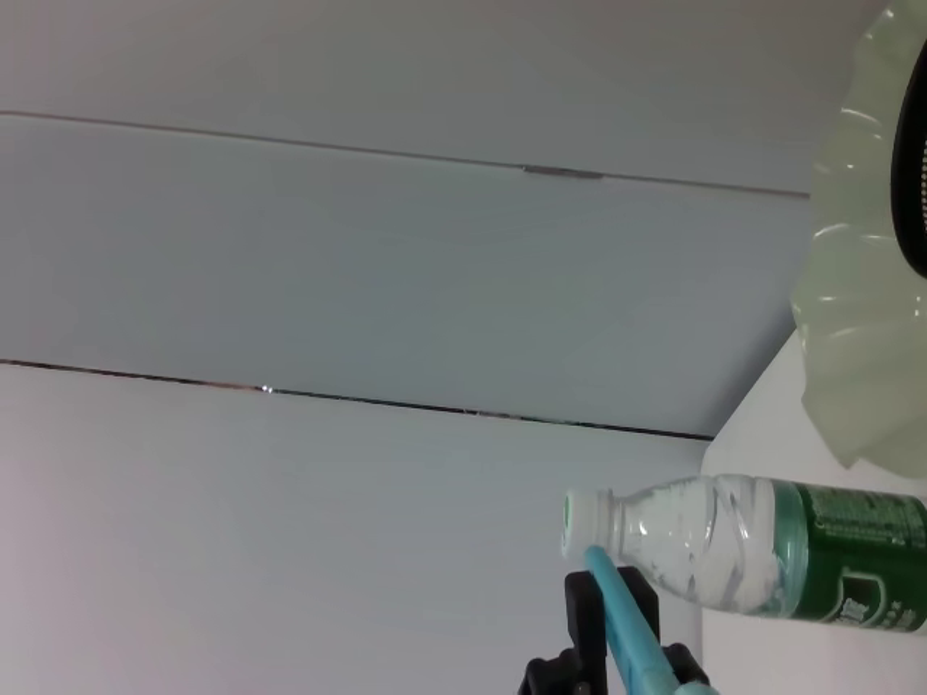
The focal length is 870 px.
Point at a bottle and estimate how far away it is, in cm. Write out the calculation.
Pixel: (739, 558)
Edge pixels: (740, 613), (754, 477)
Size in pixels = sqrt((754 - 740)^2 + (613 - 477)^2) = 137 px
Real size ≈ 5.8 cm
Depth = focal length * real size / size in pixels = 870 * 5.8 / 137 = 36.8 cm
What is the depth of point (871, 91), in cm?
43.6
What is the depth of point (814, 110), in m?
0.472
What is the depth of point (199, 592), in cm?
81.3
